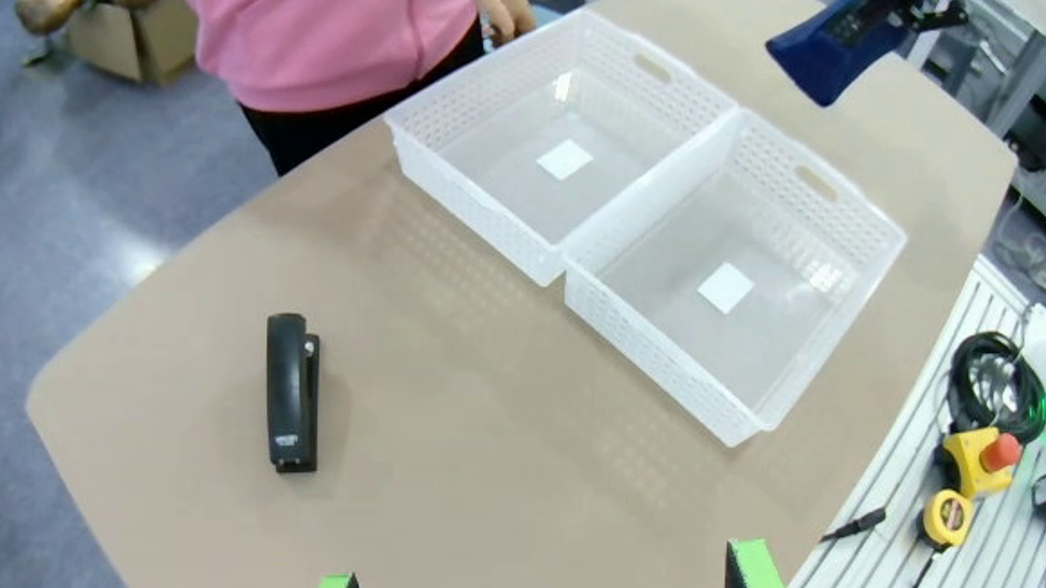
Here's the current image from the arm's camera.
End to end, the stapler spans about 12 cm.
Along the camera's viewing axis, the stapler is 47 cm out.
